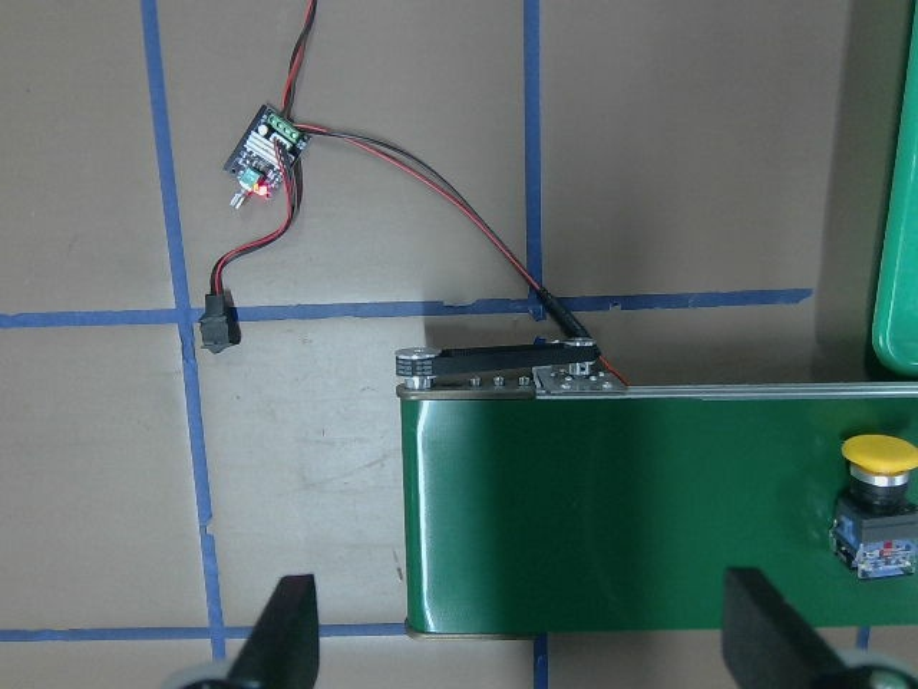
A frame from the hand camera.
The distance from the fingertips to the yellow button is 12.2 inches.
